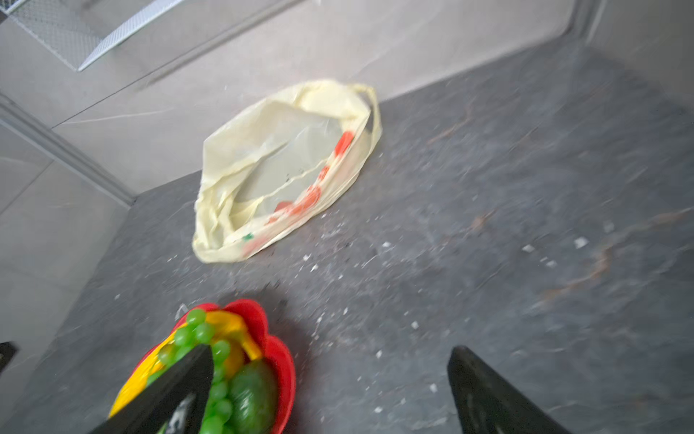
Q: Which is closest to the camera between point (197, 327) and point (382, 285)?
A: point (197, 327)
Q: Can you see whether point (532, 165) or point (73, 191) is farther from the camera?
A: point (73, 191)
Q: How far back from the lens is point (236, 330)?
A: about 283 mm
